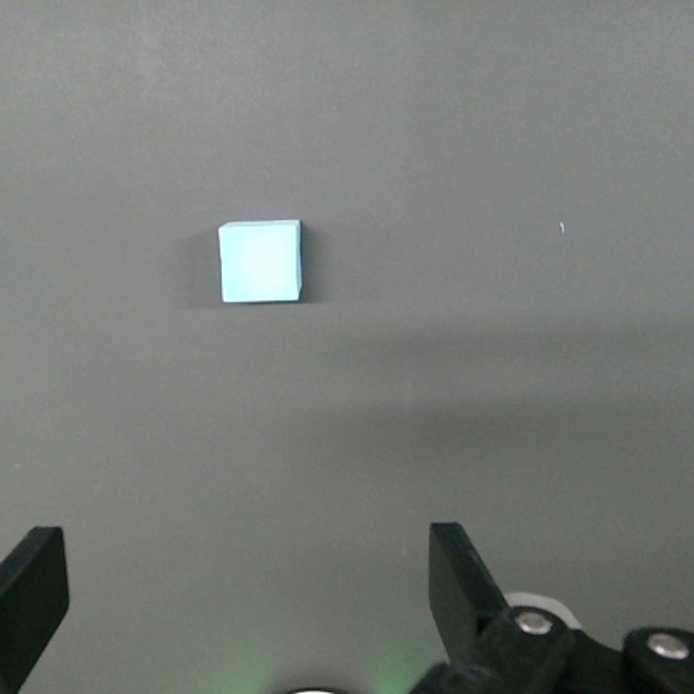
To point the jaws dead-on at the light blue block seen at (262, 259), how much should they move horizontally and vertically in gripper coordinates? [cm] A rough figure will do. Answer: Left: 1 cm, then up: 9 cm.
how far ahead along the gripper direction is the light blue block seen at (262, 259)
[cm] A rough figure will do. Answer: 34 cm.
